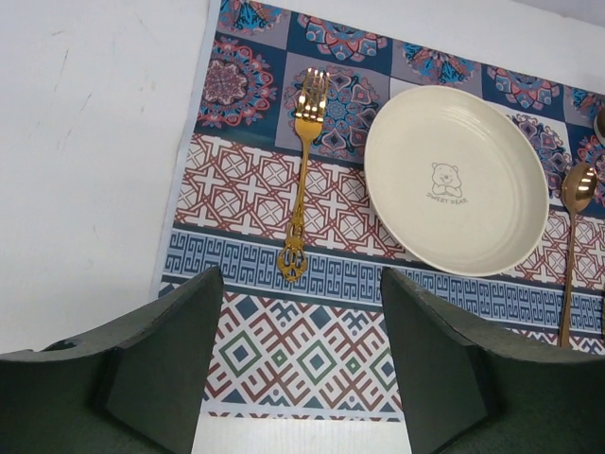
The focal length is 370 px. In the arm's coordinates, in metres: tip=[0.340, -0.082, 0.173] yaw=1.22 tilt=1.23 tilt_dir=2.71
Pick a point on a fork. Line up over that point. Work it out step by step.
Fork: at (302, 180)
Going straight down, the gripper lands at: (258, 318)
Offset right in the image ~ 0.034 m
Offset up in the image ~ 0.124 m
Image right, in the arm's axes = (cos(yaw), sin(yaw)) = (cos(1.22), sin(1.22)) = (0.344, 0.939)
Image up, in the arm's axes = (-sin(yaw), cos(yaw)) = (-0.939, 0.344)
Move = offset right * image right + offset up * image up = 0.034 * (0.344, 0.939) + 0.124 * (-0.939, 0.344) = (-0.105, 0.075) m
Goal = tip + move = (0.340, -0.082) + (-0.105, 0.075) = (0.235, -0.007) m
Length of the move = sqrt((-0.105)**2 + 0.075**2) = 0.129 m
Lined up to begin with (within 0.02 m)? 0.129 >= 0.02, so no
